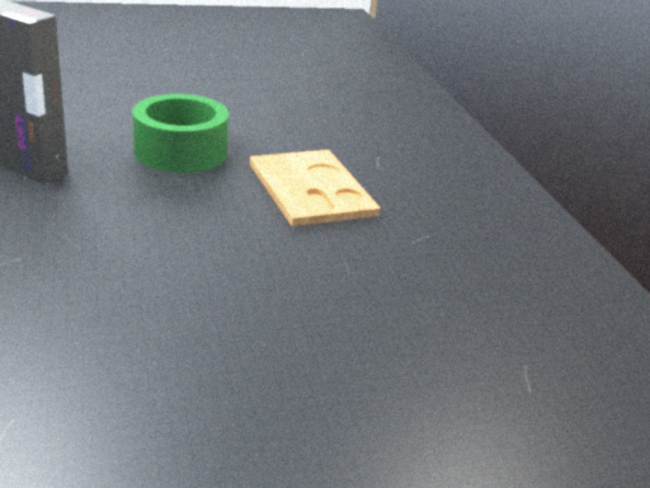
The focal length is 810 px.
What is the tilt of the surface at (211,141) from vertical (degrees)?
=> 0
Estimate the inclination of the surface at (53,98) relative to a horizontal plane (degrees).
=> 90
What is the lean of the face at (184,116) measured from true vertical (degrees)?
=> 0
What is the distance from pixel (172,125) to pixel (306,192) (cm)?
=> 15.8
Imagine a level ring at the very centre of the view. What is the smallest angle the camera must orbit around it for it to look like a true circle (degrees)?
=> 59
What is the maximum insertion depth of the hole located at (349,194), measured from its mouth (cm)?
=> 0.5
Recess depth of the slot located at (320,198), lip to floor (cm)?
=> 0.7
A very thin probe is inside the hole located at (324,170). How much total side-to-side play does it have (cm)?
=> 3.6
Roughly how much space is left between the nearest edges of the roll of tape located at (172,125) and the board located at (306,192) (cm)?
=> 2.9
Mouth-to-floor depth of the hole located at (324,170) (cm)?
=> 0.5
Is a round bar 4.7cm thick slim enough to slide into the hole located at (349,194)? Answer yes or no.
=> no
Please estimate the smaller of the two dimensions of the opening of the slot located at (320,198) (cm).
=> 1.9
